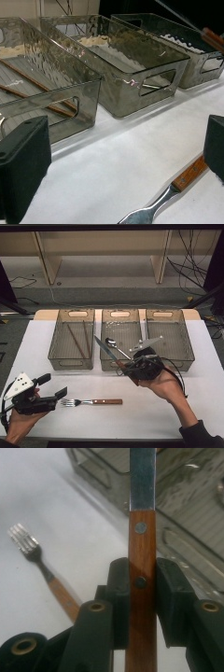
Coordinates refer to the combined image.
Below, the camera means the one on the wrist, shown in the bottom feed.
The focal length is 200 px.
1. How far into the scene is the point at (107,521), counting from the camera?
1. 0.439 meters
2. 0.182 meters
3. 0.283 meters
3. 0.283 meters
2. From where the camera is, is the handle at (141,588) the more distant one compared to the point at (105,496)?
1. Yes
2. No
2. No
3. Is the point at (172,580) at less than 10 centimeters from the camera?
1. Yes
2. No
1. Yes
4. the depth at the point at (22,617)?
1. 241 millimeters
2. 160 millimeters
1. 241 millimeters
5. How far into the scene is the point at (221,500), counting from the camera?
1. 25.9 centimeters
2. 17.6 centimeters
1. 25.9 centimeters
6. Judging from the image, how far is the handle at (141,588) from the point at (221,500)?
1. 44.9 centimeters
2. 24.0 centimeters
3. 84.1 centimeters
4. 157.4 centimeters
2. 24.0 centimeters
